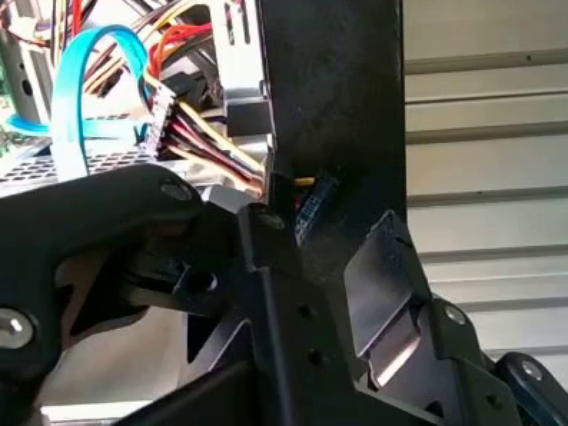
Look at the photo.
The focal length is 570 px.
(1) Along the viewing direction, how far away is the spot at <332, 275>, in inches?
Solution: About 6.7 in
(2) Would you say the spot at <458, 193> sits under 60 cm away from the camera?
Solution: Yes
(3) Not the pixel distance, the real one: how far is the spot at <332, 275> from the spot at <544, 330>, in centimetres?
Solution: About 28.0 cm
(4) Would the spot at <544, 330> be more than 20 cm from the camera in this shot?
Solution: Yes
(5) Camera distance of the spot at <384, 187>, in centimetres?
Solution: About 16.0 cm
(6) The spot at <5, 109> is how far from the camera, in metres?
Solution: About 0.267 m
